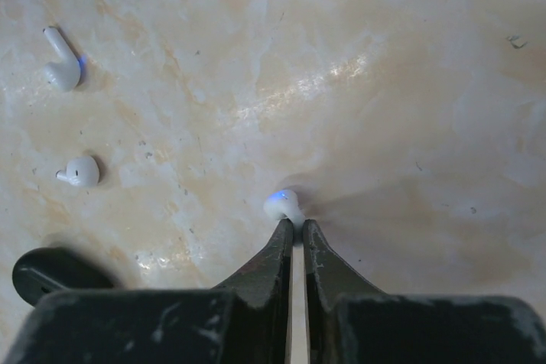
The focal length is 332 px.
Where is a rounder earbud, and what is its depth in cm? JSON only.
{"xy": [80, 172], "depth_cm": 17.8}
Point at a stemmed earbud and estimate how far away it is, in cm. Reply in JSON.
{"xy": [63, 66], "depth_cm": 16.5}
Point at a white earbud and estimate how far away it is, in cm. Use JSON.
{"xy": [281, 204], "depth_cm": 15.4}
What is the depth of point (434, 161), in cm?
13.7
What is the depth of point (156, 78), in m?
0.161
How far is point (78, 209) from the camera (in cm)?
20.1
